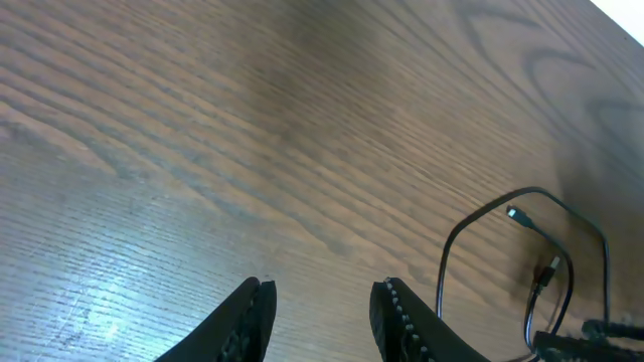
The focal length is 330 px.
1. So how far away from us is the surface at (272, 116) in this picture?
24.9 cm
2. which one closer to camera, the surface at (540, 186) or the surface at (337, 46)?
The surface at (337, 46)
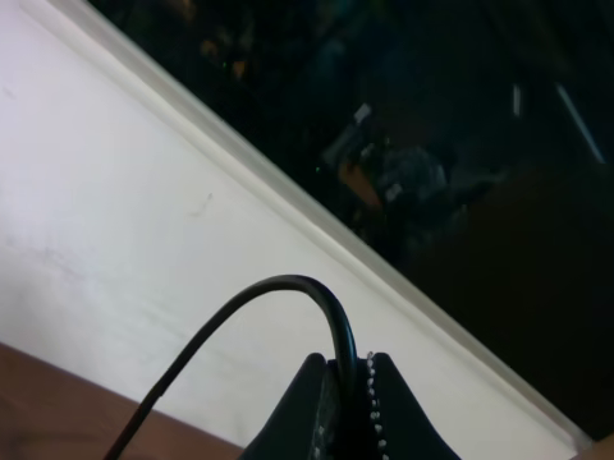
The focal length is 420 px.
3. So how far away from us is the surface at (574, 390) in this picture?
78.7 cm
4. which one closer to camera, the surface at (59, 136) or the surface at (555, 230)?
The surface at (59, 136)
